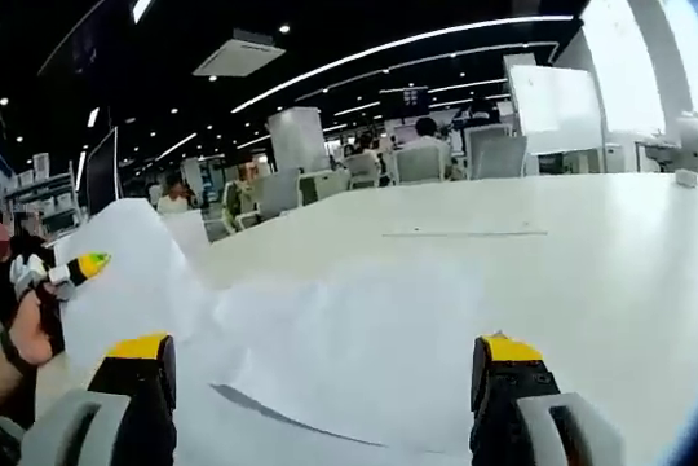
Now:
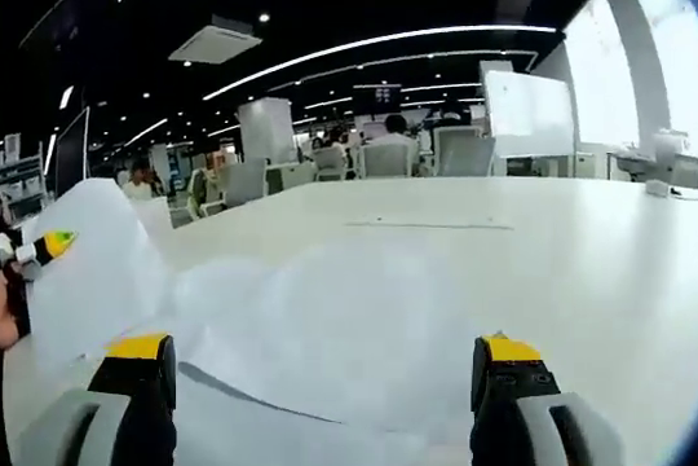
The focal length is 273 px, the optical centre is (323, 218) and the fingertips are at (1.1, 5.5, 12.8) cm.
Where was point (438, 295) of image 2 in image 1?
[475, 309]
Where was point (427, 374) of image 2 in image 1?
[462, 393]
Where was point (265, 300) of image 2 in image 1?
[301, 318]
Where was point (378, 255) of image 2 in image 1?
[412, 267]
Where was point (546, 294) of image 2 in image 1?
[580, 302]
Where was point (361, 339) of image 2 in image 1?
[398, 358]
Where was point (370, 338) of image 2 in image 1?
[407, 357]
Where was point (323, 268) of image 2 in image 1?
[361, 284]
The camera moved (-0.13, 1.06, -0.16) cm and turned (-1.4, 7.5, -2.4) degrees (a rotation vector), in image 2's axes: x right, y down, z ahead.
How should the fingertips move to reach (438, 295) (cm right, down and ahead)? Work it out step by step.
In image 1: (475, 309)
Lens distortion: too large to triangulate
Depth ≈ 22.4 cm
Right of the camera ≈ 10.4 cm
Down from the camera ≈ 7.0 cm
Offset = (right, down, depth) − fingertips = (10.4, 7.0, 22.4) − (1.1, 5.5, 12.8) = (9.3, 1.5, 9.6) cm
Is that point where the fingertips would close? no
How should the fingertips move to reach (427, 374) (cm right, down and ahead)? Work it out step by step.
In image 1: (462, 393)
Lens distortion: too large to triangulate
Depth ≈ 13.9 cm
Right of the camera ≈ 6.3 cm
Down from the camera ≈ 9.6 cm
Offset = (right, down, depth) − fingertips = (6.3, 9.6, 13.9) − (1.1, 5.5, 12.8) = (5.2, 4.1, 1.1) cm
Is that point where the fingertips would close? no
